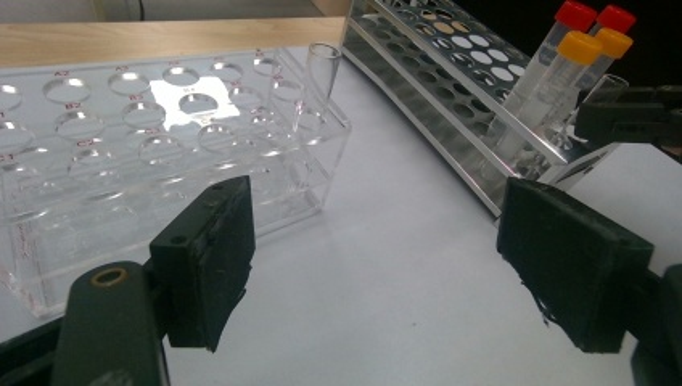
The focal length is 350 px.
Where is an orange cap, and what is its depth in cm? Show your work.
Location: (578, 49)
Edge pixels: (562, 40), (599, 55)
Span in pixels = sqrt((599 - 562)^2 + (55 - 40)^2) = 40 px
Physical span: about 2.2 cm
Distance from the camera = focal length * physical span / span in pixels = 350 * 2.2 / 40 = 19.3 cm
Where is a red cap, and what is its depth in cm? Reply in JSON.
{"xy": [576, 15], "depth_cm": 21.4}
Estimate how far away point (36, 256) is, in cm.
14.4
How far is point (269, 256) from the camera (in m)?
0.20
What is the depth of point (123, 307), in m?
0.06
